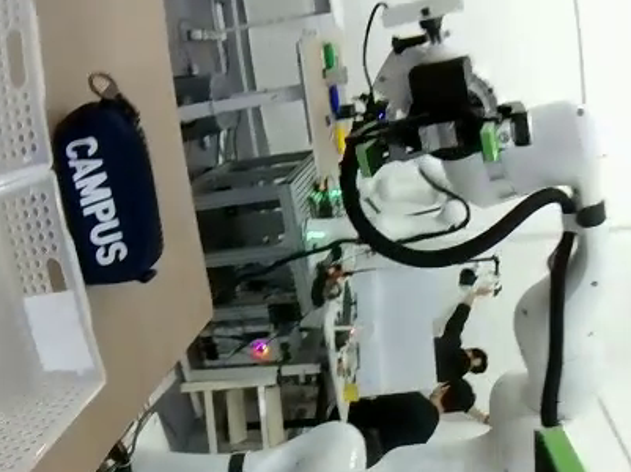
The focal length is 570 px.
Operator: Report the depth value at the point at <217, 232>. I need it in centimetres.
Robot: Close to 288.7 centimetres.
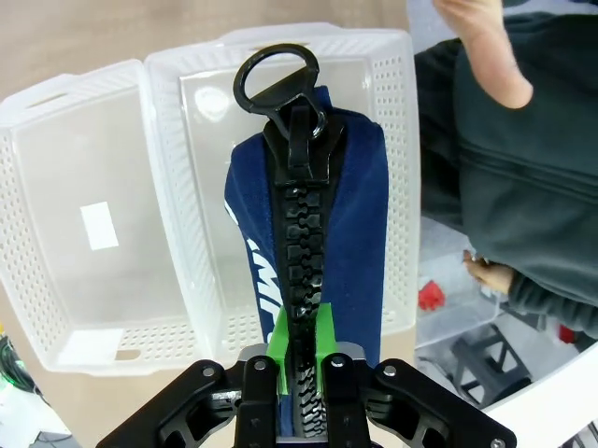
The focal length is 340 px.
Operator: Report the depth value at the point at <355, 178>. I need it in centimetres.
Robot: Close to 12.8 centimetres.
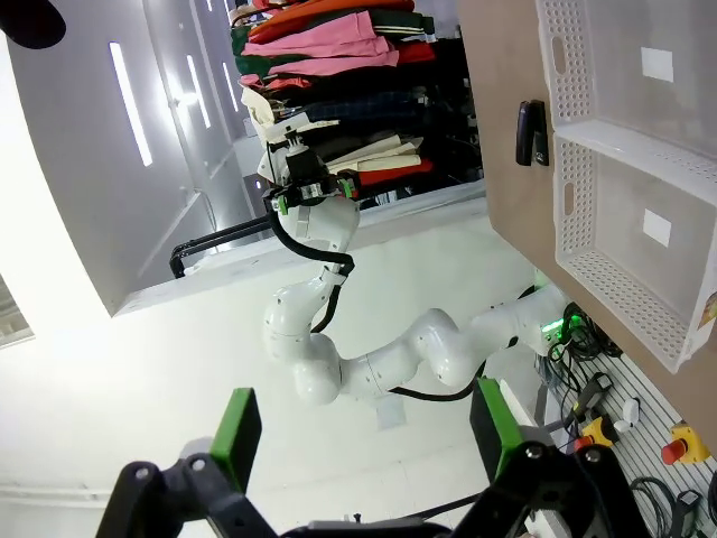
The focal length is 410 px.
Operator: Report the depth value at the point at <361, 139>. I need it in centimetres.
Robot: Close to 187.8 centimetres.
